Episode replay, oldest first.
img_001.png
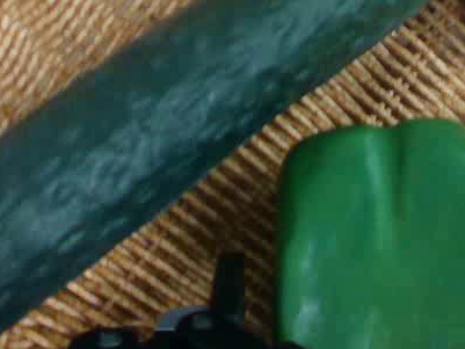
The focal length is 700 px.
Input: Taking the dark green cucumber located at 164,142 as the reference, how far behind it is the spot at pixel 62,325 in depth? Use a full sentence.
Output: With the dark green cucumber located at 164,142 set to zero depth, the spot at pixel 62,325 sits at 5.6 centimeters.
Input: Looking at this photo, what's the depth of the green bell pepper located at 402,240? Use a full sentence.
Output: Along the camera's viewing axis, the green bell pepper located at 402,240 is 15.8 centimeters out.
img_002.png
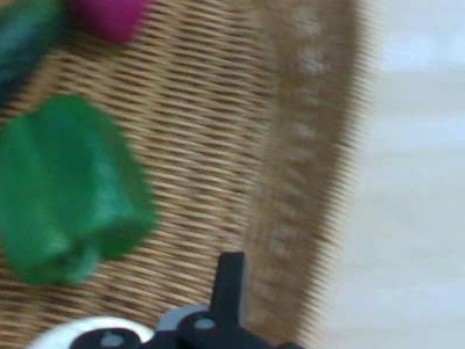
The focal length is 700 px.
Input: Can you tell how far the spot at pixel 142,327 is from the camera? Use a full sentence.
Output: The distance between the lens and the spot at pixel 142,327 is 36.4 centimeters.
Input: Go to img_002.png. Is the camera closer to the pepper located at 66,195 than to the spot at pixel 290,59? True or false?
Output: True.
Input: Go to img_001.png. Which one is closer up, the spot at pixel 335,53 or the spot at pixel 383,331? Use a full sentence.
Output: Of the spot at pixel 335,53 and the spot at pixel 383,331, the shallower in depth is the spot at pixel 383,331.
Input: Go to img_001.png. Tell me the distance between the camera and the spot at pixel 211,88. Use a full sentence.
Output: In camera coordinates, the spot at pixel 211,88 has a depth of 16.1 centimeters.
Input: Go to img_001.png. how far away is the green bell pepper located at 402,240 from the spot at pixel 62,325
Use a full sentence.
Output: From the spot at pixel 62,325 to the green bell pepper located at 402,240 it is 10.8 centimeters.
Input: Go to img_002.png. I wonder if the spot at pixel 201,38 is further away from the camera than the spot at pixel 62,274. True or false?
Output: True.
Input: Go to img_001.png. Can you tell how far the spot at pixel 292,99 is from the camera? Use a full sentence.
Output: The spot at pixel 292,99 sits 17.8 centimeters from the camera.
